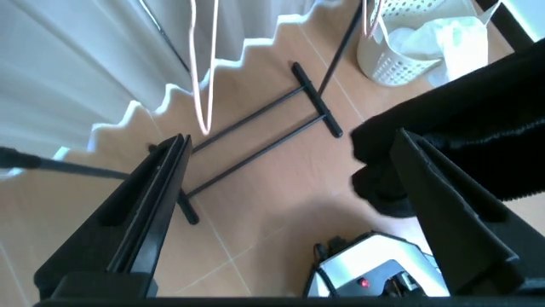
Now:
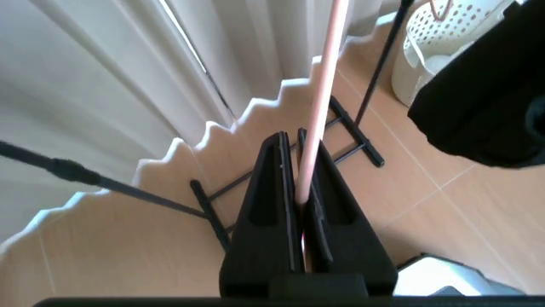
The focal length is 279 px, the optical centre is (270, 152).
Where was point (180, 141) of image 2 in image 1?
[138, 105]
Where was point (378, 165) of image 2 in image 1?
[336, 135]
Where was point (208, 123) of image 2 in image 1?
[168, 85]
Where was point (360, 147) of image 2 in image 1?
[321, 118]
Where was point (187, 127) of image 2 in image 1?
[144, 91]
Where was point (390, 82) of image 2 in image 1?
[355, 52]
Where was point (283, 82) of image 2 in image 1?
[245, 42]
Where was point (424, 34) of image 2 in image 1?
[393, 5]
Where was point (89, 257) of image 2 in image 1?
[43, 222]
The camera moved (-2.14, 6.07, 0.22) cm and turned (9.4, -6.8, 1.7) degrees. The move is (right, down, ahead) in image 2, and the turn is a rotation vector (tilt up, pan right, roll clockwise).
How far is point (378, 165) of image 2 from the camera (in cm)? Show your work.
In image 1: (336, 135)
Lens distortion: small
With the camera's turn undone = (336, 135) rotated by (-9.4, 6.8, -1.7) degrees = (373, 179)
Disparity in y = 179 - 165 = 14 px
Pixels from centre = 179 - 152 = 27 px
Depth = (focal length · move down - pixels from centre · move ahead) / disparity = (279 · 6.07 - 27 · 0.22) / 14 = (1693.53 - 5.94) / 14 = 1687.59 / 14 = 120.5 cm
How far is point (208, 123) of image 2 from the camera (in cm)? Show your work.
In image 1: (168, 85)
Lens distortion: small
With the camera's turn undone = (168, 85) rotated by (-9.4, 6.8, -1.7) degrees = (205, 136)
Disparity in y = 136 - 123 = 13 px
Pixels from centre = 136 - 152 = -16 px
Depth = (focal length · move down - pixels from centre · move ahead) / disparity = (279 · 6.07 - (-16) · 0.22) / 13 = (1693.53 - (-3.52)) / 13 = 1697.05 / 13 = 130.5 cm
